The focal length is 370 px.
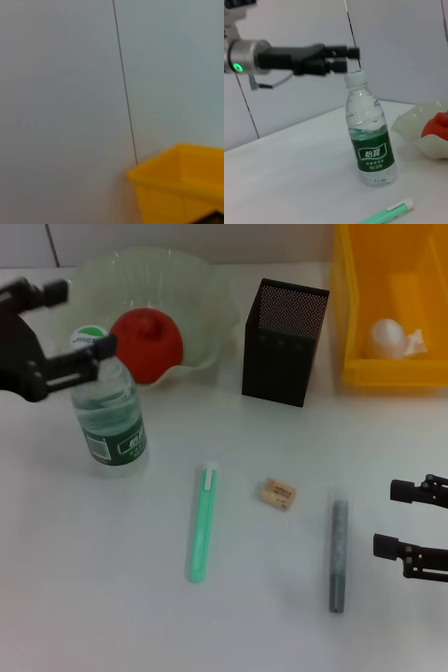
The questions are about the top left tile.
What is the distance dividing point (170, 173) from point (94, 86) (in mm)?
207

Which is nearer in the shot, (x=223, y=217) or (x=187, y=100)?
(x=223, y=217)

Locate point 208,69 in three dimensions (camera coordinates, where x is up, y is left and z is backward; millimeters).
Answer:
(89, -202, -771)

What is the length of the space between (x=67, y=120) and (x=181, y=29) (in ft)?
1.034

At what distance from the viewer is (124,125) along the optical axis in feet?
1.907

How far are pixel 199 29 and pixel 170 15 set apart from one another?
0.336 feet

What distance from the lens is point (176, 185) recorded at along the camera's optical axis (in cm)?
49.8

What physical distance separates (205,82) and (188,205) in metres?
0.337

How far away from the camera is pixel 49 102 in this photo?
47.6 centimetres

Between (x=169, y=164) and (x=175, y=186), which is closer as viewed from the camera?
(x=175, y=186)

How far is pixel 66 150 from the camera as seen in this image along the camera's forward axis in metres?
0.499

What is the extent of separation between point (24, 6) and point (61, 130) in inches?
6.25

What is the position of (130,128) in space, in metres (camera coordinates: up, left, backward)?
(-0.026, -0.029, -0.593)

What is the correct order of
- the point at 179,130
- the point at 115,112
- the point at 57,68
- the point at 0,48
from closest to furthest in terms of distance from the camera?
the point at 0,48
the point at 57,68
the point at 115,112
the point at 179,130

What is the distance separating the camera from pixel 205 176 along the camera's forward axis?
61.6cm

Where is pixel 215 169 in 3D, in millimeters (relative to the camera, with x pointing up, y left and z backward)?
(-93, -167, -600)

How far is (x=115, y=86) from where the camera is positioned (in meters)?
0.563

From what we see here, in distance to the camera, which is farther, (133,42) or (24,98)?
(133,42)

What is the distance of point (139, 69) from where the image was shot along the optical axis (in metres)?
0.604

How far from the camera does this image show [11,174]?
44.3cm

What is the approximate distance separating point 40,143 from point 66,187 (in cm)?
7.4

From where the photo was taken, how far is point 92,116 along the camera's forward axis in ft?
1.741

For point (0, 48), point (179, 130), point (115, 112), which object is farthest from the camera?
point (179, 130)
